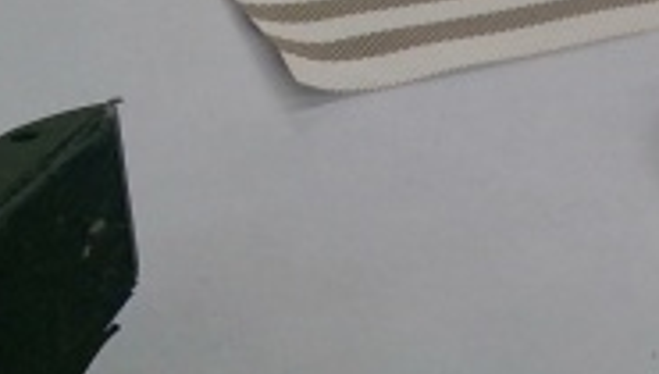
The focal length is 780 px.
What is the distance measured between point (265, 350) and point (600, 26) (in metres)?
0.163

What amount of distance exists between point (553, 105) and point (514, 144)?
2.3 centimetres

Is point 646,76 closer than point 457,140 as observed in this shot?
No

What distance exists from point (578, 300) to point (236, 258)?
0.076m

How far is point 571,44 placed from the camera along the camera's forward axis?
24.2 cm

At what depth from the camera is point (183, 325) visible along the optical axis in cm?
16.2

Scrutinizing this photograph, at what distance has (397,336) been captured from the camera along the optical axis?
6.37 inches

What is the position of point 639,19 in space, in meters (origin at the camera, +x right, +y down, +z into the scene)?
(0.108, -0.058, 0.255)

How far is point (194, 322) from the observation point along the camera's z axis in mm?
163

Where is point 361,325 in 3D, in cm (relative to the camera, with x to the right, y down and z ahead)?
(0.7, 2.8, 16.3)

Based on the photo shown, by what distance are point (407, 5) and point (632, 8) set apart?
0.269 ft

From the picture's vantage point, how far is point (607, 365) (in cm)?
15.8

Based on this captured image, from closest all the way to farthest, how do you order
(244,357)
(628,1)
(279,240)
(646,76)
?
(244,357), (279,240), (646,76), (628,1)

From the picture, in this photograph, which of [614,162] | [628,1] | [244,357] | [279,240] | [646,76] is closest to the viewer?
[244,357]

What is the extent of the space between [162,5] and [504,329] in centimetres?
14.6

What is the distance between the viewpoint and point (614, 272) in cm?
17.6

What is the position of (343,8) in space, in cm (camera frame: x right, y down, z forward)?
(0.5, -5.8, 24.7)

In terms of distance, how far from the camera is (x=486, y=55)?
23.4cm

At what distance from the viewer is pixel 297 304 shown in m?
0.167

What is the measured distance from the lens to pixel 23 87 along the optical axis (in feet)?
0.694

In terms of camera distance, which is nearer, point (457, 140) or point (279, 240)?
point (279, 240)

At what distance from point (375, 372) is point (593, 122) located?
0.339 feet

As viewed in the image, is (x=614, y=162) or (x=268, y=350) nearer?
(x=268, y=350)
